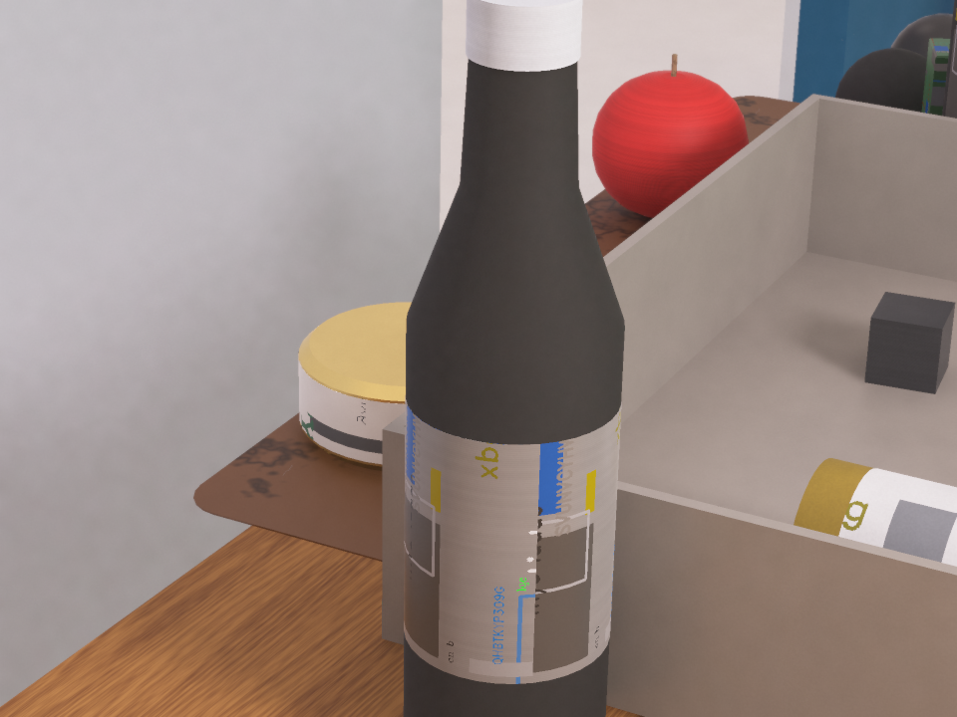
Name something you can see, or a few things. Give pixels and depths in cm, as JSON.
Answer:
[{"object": "cube", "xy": [909, 343], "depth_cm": 91.6}]

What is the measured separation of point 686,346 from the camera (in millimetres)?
938

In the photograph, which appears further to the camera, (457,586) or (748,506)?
(748,506)

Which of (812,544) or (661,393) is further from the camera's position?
(661,393)

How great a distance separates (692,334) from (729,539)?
0.890 ft

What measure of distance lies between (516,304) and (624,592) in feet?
0.41

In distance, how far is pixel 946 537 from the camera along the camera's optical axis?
28.36 inches

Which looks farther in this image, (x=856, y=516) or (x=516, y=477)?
(x=856, y=516)

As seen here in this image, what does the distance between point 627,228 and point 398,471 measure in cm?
38.2

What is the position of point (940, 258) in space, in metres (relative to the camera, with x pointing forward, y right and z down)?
(1.025, 0.201, -0.044)

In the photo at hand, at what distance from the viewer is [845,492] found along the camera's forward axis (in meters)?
0.74

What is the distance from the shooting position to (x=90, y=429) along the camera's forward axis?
1.24 metres

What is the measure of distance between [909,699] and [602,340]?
0.14 metres

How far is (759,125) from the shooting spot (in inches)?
48.01

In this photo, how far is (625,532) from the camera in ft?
2.28

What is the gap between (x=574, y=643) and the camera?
0.66 metres

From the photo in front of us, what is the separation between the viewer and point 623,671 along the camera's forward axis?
713mm

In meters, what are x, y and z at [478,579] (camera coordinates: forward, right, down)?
(0.645, 0.000, 0.061)
